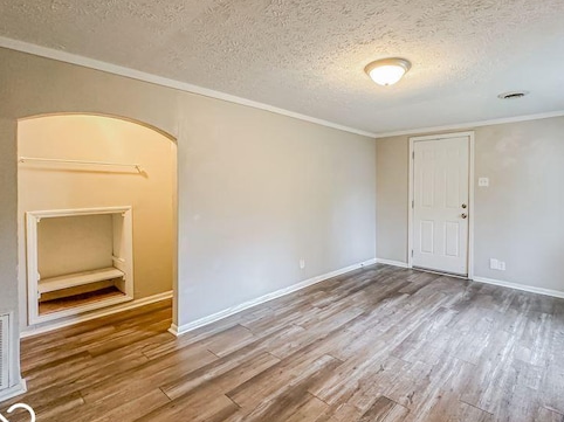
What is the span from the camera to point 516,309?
334 cm

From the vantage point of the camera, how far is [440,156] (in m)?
4.59

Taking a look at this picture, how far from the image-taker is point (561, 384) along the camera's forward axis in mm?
2078

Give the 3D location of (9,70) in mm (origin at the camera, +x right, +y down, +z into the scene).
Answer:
(-1796, -948, 2154)

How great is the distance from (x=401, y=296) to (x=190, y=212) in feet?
9.07

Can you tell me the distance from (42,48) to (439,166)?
15.9 ft

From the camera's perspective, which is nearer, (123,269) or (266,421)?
(266,421)

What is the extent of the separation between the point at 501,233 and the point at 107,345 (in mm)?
4834

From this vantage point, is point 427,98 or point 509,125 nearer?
point 427,98

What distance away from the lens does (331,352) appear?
2.65 metres

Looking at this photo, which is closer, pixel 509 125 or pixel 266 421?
pixel 266 421

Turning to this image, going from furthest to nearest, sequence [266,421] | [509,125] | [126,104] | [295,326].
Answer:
1. [509,125]
2. [295,326]
3. [126,104]
4. [266,421]

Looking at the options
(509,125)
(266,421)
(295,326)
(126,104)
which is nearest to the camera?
(266,421)

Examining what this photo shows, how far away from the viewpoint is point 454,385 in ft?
7.04

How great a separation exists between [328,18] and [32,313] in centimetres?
368

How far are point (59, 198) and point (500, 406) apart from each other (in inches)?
165

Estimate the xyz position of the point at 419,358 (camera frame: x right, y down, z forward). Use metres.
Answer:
(1.15, 1.20, 2.50)

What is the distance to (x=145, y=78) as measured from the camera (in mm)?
2705

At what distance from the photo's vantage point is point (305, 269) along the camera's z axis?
4.35m

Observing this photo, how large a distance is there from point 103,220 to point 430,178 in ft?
15.6

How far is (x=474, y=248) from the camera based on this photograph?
14.2 feet

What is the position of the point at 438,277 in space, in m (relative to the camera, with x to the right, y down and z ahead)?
(2.41, 1.01, 4.54)

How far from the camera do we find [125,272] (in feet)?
12.6
